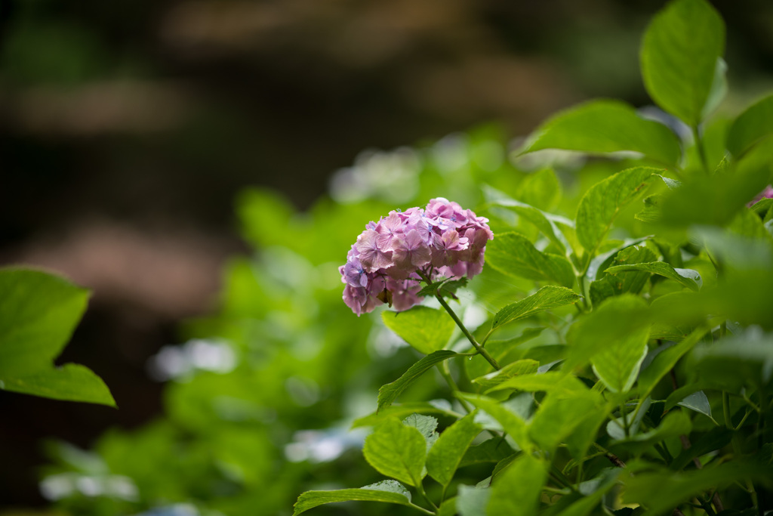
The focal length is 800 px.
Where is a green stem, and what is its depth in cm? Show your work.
Location: (460, 323)
Edge pixels: (418, 270), (497, 369)
Apparent size = sqrt((497 - 418)^2 + (369 - 270)^2) = 127 px
Actual size: about 10.0 cm
Distance = focal length * actual size / apparent size = 800 * 10.0 / 127 = 63.0 cm
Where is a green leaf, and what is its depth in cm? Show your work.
Location: (606, 132)
Edge pixels: (537, 129), (677, 138)
Apparent size = sqrt((677 - 537)^2 + (138 - 129)^2) = 140 px
Actual size: about 13.0 cm
Distance = focal length * actual size / apparent size = 800 * 13.0 / 140 = 74.3 cm
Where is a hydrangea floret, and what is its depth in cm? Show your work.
Location: (413, 254)
Edge pixels: (343, 290), (487, 219)
Apparent size = sqrt((487 - 343)^2 + (290 - 219)^2) = 161 px
Actual size: about 13.2 cm
Distance = focal length * actual size / apparent size = 800 * 13.2 / 161 = 65.6 cm
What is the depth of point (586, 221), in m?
0.692
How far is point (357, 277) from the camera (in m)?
0.674
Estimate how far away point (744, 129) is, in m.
0.681
